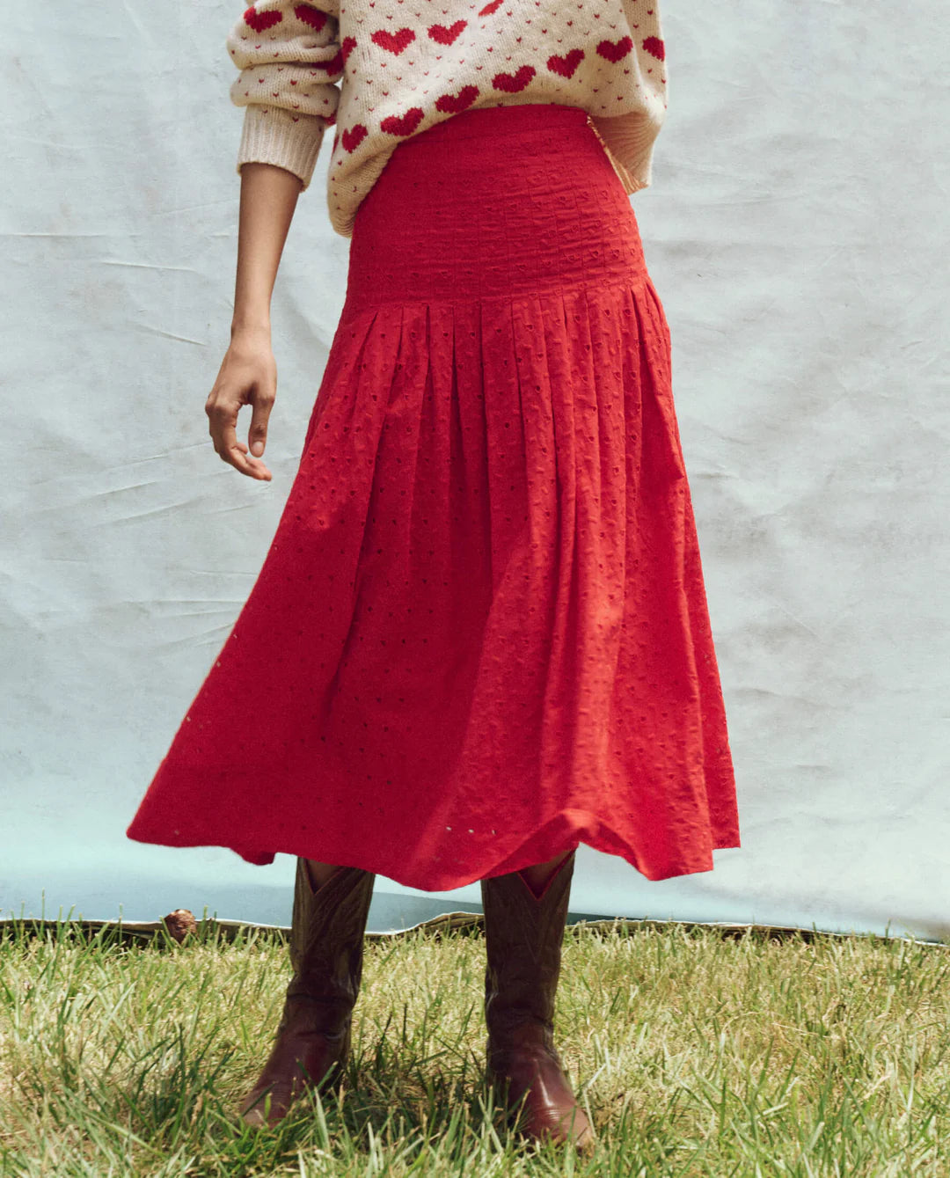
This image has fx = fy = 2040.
The scene depth at the red midi skirt @ (x=473, y=552) is 6.9 feet.
As far as I can tell, the ribbed cuff @ (x=281, y=141) is 7.2 feet from the camera.
Measured point to point, the brown leather cowboy boot @ (x=529, y=1004) and the ribbed cuff @ (x=281, y=141) are 3.2 feet apart.
